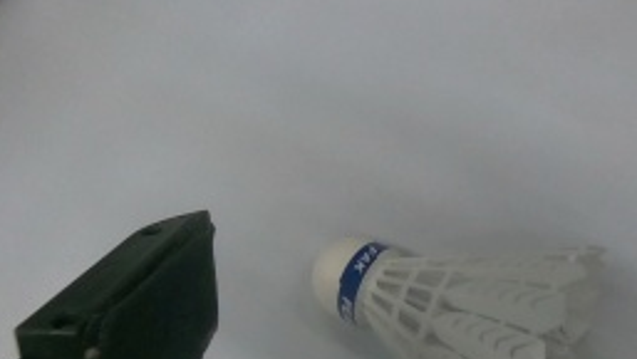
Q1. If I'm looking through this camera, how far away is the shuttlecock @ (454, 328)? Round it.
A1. Maybe 12 cm.

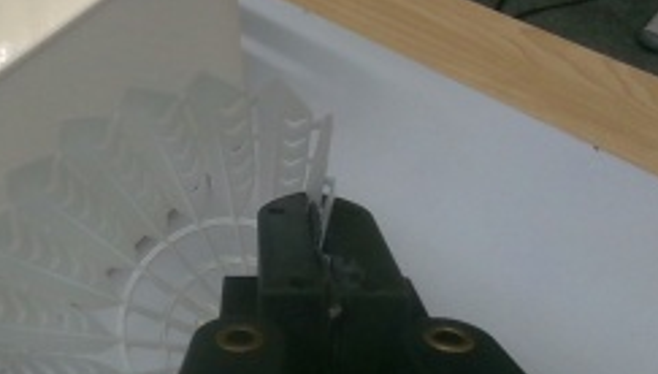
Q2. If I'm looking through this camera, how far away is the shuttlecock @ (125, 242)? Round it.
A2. Maybe 16 cm.

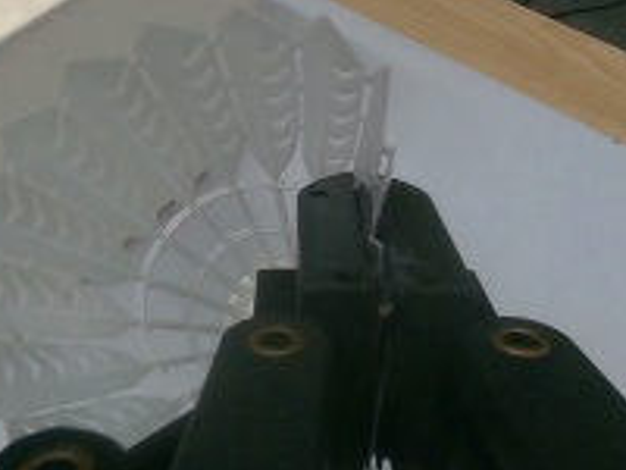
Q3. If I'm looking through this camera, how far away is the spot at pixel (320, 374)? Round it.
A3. Maybe 7 cm.

